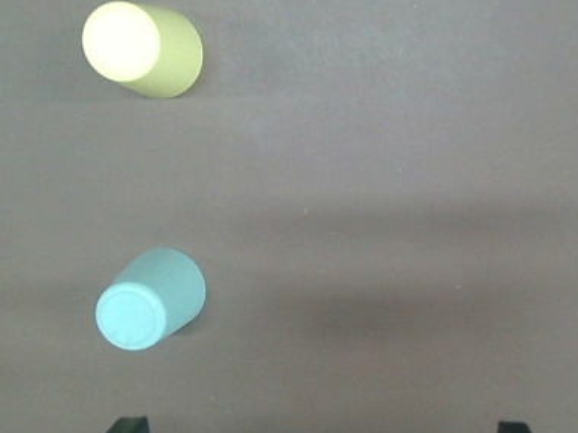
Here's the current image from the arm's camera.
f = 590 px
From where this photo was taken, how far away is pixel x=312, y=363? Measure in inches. 21.8
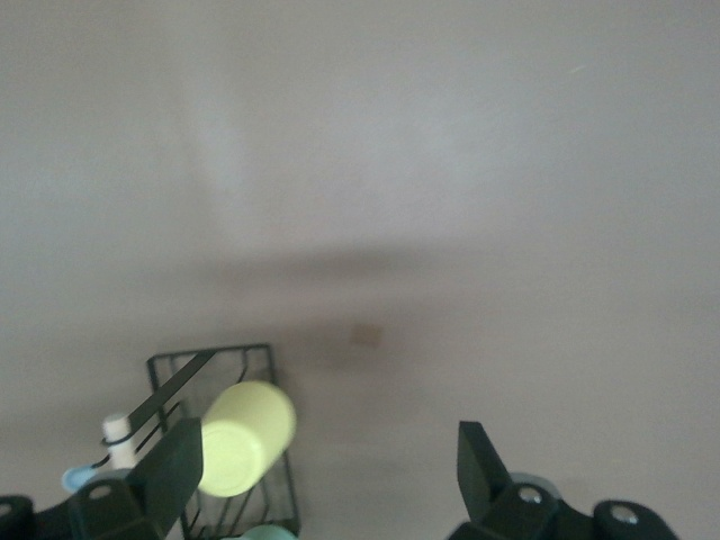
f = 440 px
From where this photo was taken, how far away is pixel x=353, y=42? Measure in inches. 16.0
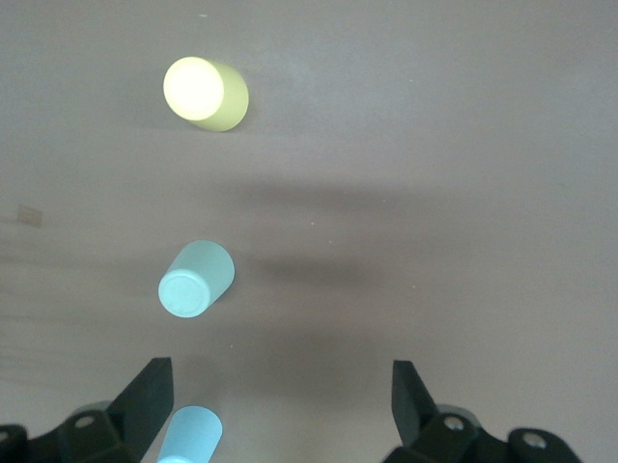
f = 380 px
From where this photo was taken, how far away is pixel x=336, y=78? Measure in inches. 16.5
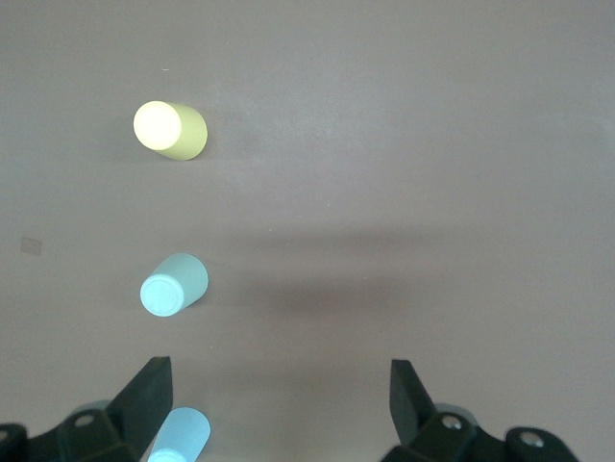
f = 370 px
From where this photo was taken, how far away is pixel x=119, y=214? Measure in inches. 21.1
